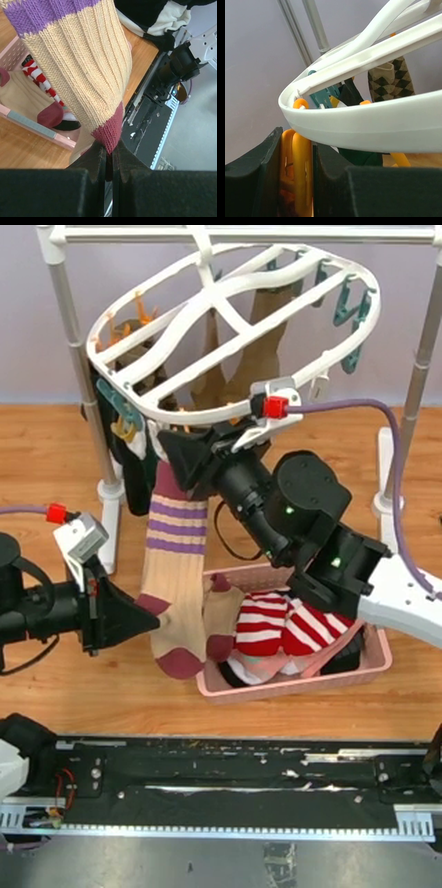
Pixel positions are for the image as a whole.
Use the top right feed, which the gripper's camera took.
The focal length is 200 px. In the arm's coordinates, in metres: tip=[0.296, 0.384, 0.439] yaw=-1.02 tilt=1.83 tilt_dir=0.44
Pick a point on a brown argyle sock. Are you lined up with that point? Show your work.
Brown argyle sock: at (391, 81)
Where the gripper would land, going straight down: (297, 132)
Error right in the picture ≈ 0.136 m
Error up in the picture ≈ 0.230 m
Picture right, in the arm's axes = (cos(yaw), sin(yaw)) = (cos(-1.02), sin(-1.02)) = (0.523, -0.852)
Picture up, in the arm's axes = (-sin(yaw), cos(yaw)) = (0.852, 0.523)
Move = error right · picture right + error up · picture up = 0.136 · (0.523, -0.852) + 0.230 · (0.852, 0.523) = (0.267, 0.004) m
Target = tip + move = (0.296, 0.384) + (0.267, 0.004) = (0.563, 0.388) m
Distance to move = √(0.267² + 0.004²) = 0.267 m
Lined up (within 0.02 m)? 0.267 ≥ 0.02, so no
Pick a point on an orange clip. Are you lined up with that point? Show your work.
Orange clip: at (301, 168)
Where the gripper would land, going straight down: (297, 132)
Error right in the picture ≈ 0.004 m
Error up in the picture ≈ -0.034 m
Picture right, in the arm's axes = (cos(yaw), sin(yaw)) = (cos(-1.02), sin(-1.02)) = (0.523, -0.852)
Picture up, in the arm's axes = (-sin(yaw), cos(yaw)) = (0.852, 0.523)
Move = error right · picture right + error up · picture up = 0.004 · (0.523, -0.852) + (-0.034) · (0.852, 0.523) = (-0.027, -0.021) m
Target = tip + move = (0.296, 0.384) + (-0.027, -0.021) = (0.269, 0.363) m
Distance to move = √((-0.027)² + (-0.021)²) = 0.034 m
Lined up (within 0.02 m)? 0.034 ≥ 0.02, so no
